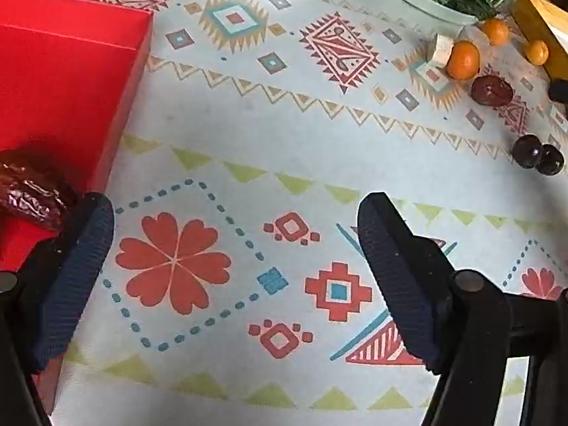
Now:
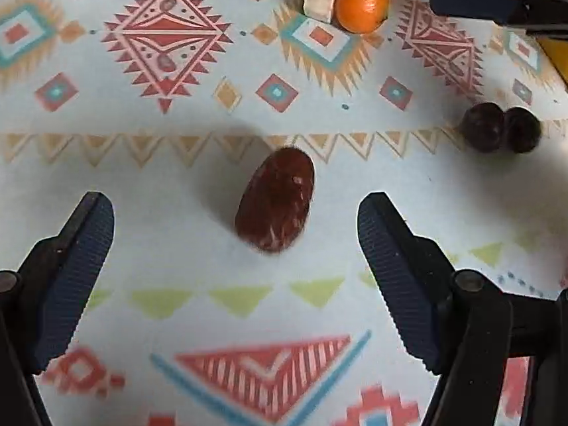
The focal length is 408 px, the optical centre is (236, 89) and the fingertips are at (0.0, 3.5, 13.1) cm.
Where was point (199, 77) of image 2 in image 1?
[362, 78]
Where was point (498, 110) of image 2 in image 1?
[538, 142]
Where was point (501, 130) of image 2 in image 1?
[537, 155]
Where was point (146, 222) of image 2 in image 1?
[335, 150]
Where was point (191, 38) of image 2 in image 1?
[355, 55]
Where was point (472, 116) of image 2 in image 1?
[520, 143]
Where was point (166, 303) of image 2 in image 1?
[346, 196]
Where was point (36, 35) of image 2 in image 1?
[251, 24]
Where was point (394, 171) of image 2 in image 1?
[471, 161]
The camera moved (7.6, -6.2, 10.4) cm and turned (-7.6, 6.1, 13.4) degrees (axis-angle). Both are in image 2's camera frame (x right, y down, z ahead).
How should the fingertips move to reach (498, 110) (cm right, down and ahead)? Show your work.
Match in image 1: (538, 142)
Lens distortion: too large to triangulate
Depth ≈ 18.7 cm
Right of the camera ≈ 14.1 cm
Down from the camera ≈ 1.1 cm
Offset = (right, down, depth) - fingertips = (14.1, 1.1, 18.7) - (0.0, 3.5, 13.1) = (14.1, -2.4, 5.6) cm
Between the fingers? no
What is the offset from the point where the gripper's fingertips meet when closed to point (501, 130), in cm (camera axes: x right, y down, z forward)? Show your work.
Match in image 1: (537, 155)
Lens distortion: too large to triangulate
Depth ≈ 18.4 cm
Right of the camera ≈ 14.1 cm
Down from the camera ≈ 2.2 cm
Offset = (right, down, depth) - fingertips = (14.1, 2.2, 18.4) - (0.0, 3.5, 13.1) = (14.1, -1.3, 5.3) cm
Between the fingers? no
